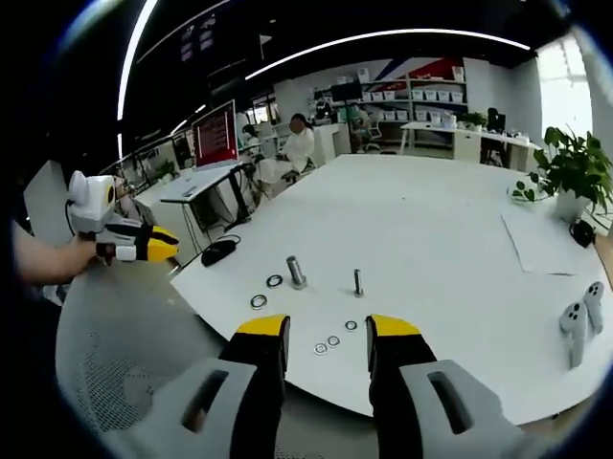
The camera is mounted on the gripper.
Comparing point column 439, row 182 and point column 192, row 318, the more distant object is point column 439, row 182.
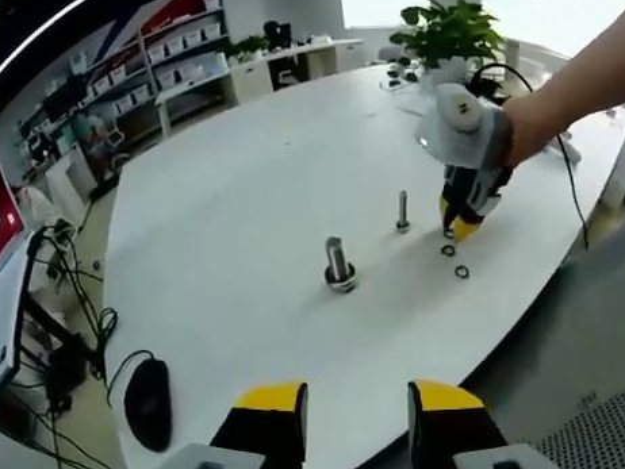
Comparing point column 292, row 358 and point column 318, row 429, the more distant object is point column 292, row 358.
